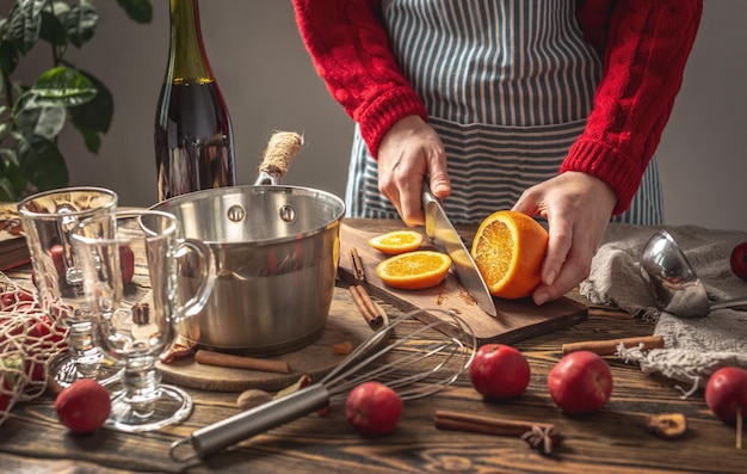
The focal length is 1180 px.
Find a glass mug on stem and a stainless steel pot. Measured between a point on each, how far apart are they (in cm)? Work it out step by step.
Glass mug on stem: at (142, 306), depth ≈ 82.7 cm
Stainless steel pot: at (263, 262), depth ≈ 87.8 cm
Gap in the image plane ≈ 8.5 cm
Depth gap = 87.8 - 82.7 = 5.1 cm
Total distance = √(gap in the image plane² + depth gap²) = √(8.5² + 5.1²) = 9.9 cm
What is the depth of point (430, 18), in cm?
125.7
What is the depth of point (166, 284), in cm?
81.8
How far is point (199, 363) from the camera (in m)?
0.897
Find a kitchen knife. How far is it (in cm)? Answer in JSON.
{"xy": [455, 251], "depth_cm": 106.5}
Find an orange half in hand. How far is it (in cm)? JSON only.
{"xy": [510, 253], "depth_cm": 100.8}
